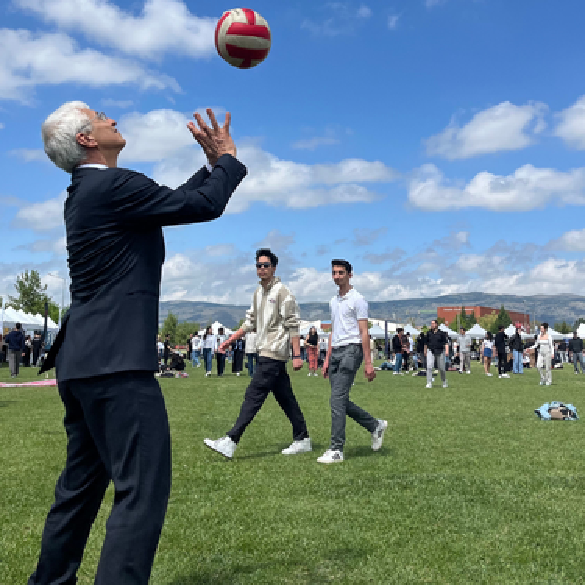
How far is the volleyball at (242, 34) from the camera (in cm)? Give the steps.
Edges: (242, 7), (242, 68)
True size ~ 32.1 cm
Size in pixels = 68 - 7 = 61 px
Focal length ~ 700 px
Depth = focal length * true size / size in pixels = 700 * 32.1 / 61 = 368.4 cm
